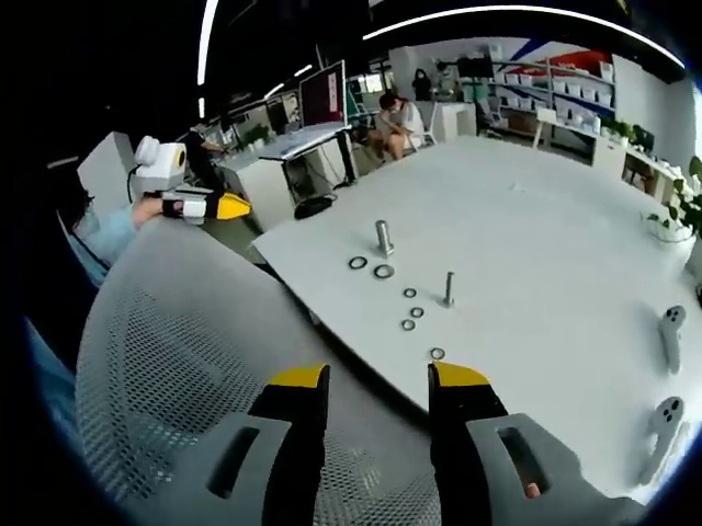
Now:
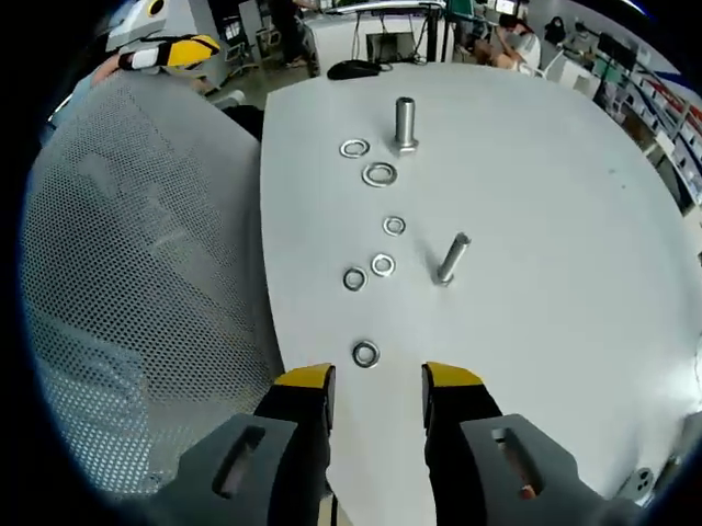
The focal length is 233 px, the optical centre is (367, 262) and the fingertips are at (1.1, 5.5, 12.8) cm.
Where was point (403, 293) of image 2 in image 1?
[436, 319]
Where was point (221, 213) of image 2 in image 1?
[280, 334]
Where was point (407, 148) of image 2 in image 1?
[389, 251]
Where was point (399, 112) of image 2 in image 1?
[380, 230]
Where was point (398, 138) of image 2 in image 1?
[383, 247]
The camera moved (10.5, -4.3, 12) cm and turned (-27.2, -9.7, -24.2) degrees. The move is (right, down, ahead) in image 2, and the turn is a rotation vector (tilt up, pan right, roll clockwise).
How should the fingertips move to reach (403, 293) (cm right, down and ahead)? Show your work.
In image 1: (436, 319)
Lens distortion: small
With the camera's turn undone = (436, 319) rotated by (27.2, 9.7, 24.2) degrees = (471, 242)
Parallax in x = 471 - 403 = 68 px
Pixels from centre = 471 - 367 = 104 px
Depth = (focal length × move right - pixels from centre × move ahead) / parallax = (233 × 10.5 - 104 × 12) / 68 = (2446.5 - 1248) / 68 = 1198.5 / 68 = 17.6 cm
Right of the camera = (x - centre x) × depth / focal length = (403 - 367) × 17.6 / 233 = 2.7 cm
Down from the camera = (y - centre y) × depth / focal length = (293 - 262) × 17.6 / 233 = 2.3 cm
Offset = (right, down, depth) - fingertips = (2.7, 2.3, 17.6) - (1.1, 5.5, 12.8) = (1.6, -3.2, 4.8) cm
Between the fingers? no
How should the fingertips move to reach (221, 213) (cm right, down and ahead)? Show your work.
In image 1: (280, 334)
Lens distortion: too large to triangulate
Estimated depth ≈ 21.8 cm
Right of the camera ≈ -16.3 cm
Down from the camera ≈ -5.5 cm
Offset = (right, down, depth) - fingertips = (-16.3, -5.5, 21.8) - (1.1, 5.5, 12.8) = (-17.4, -11.0, 9.0) cm
Between the fingers? no
